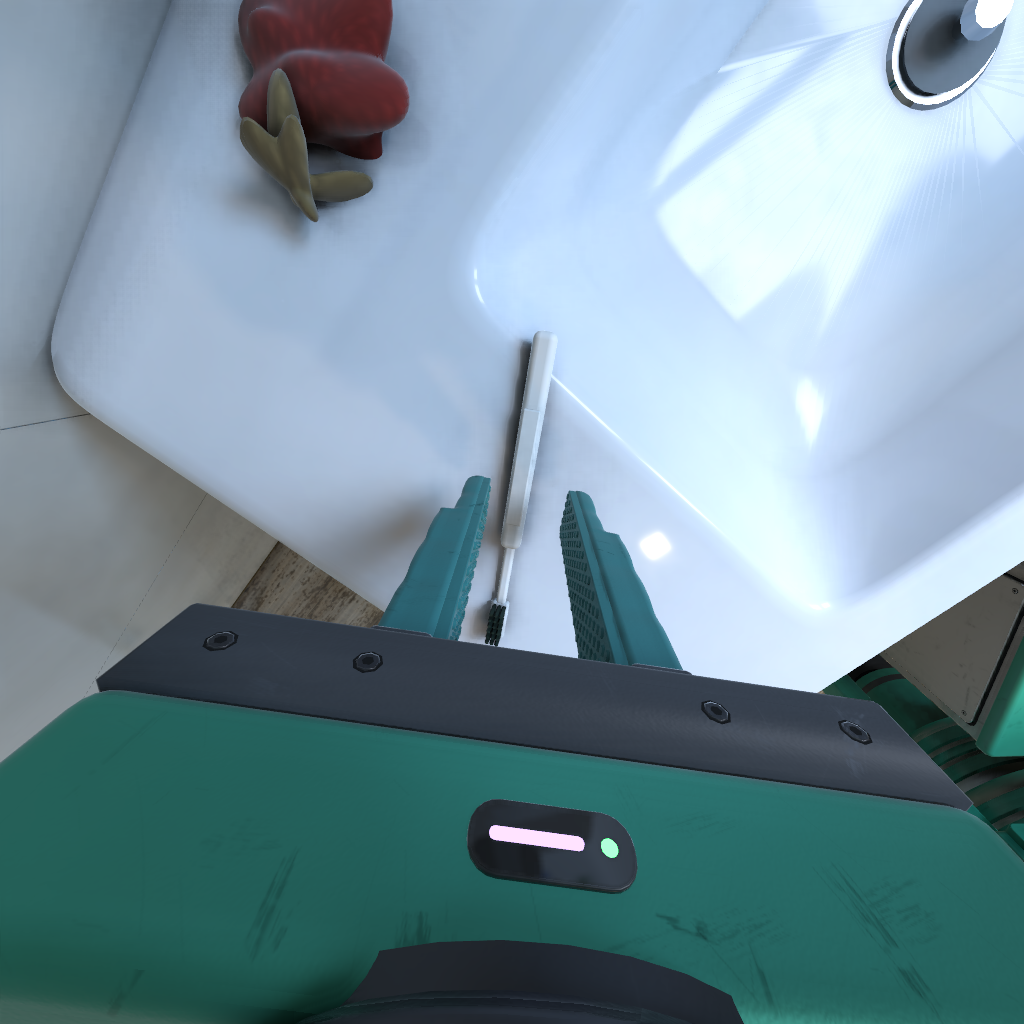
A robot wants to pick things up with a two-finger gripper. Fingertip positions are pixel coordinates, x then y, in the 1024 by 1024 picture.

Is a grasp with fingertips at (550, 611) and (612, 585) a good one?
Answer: No

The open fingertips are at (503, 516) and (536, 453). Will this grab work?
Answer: No

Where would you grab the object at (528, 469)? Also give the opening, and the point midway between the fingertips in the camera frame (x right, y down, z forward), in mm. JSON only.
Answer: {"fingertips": [[487, 499], [546, 508]], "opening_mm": 34, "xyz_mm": [3, -5, 241]}

